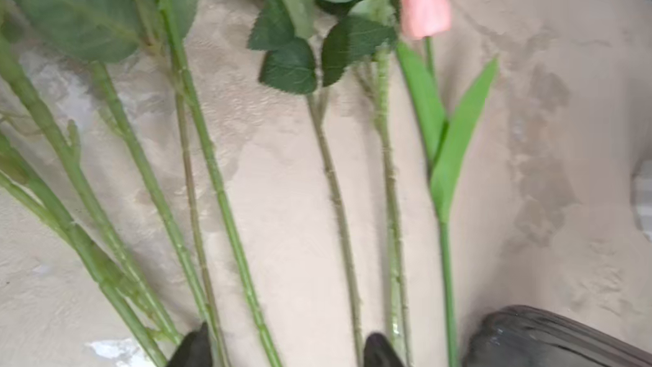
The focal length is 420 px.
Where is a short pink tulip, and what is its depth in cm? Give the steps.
Pixel: (423, 3)
Edges: (401, 5), (449, 1)
Apparent size = sqrt((449 - 401)^2 + (5 - 1)^2) = 48 px
Actual size: about 3.0 cm
Distance from the camera = focal length * actual size / apparent size = 420 * 3.0 / 48 = 26.2 cm
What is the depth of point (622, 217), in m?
0.41
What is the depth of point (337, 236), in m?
0.25
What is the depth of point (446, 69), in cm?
30.8
